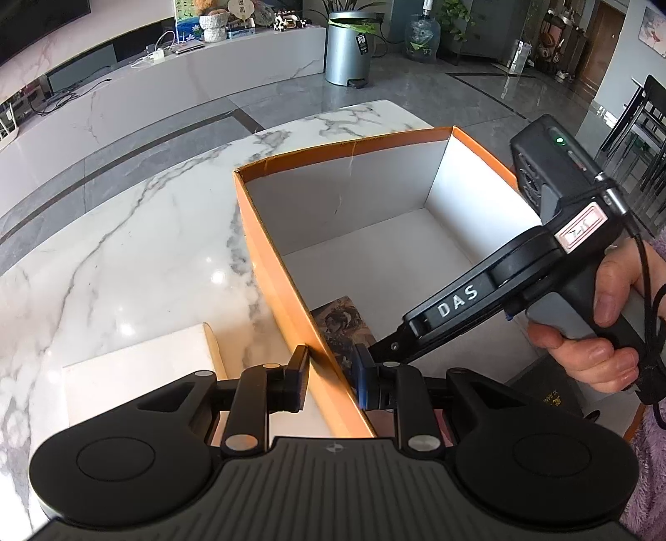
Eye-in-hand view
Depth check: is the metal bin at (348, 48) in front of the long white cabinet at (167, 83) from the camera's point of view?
No
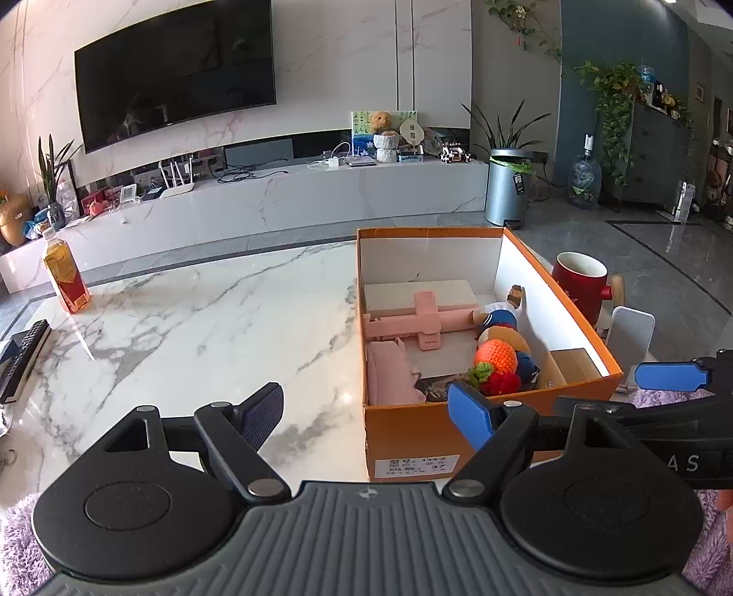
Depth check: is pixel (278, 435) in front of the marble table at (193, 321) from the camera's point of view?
Yes
